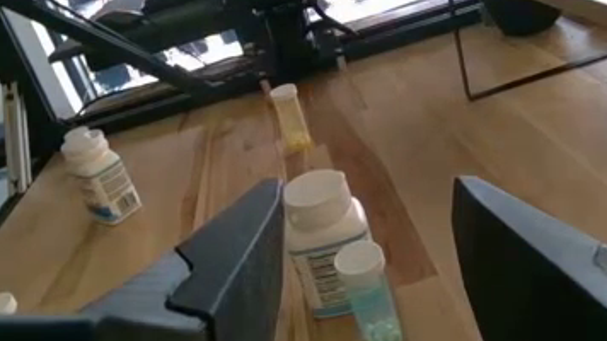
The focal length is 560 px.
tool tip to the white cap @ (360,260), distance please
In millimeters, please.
194 mm
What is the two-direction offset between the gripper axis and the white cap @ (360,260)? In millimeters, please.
9 mm right, 123 mm down
